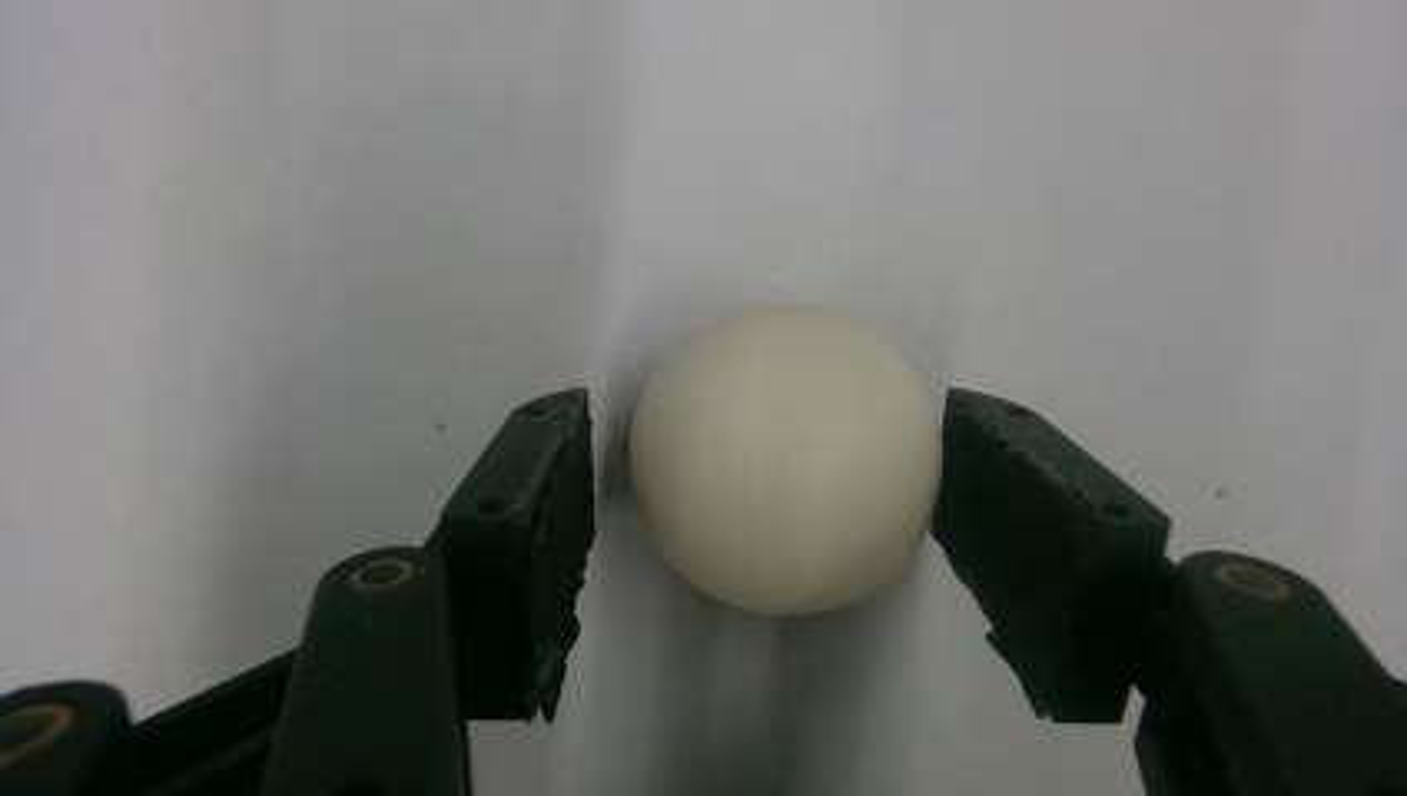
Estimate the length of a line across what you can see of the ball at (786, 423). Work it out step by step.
Physical size ≈ 3.9 cm
Edges: (786, 306), (786, 615)
Apparent size = 615 - 306 = 309 px
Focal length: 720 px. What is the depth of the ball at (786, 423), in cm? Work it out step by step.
Depth = focal length * physical size / apparent size = 720 * 3.9 / 309 = 9.1 cm
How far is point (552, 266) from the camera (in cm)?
12.3
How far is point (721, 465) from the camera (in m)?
0.09
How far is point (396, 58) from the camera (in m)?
0.12
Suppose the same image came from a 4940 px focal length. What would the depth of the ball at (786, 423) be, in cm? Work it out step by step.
Depth = focal length * physical size / apparent size = 4940 * 3.9 / 309 = 62.3 cm
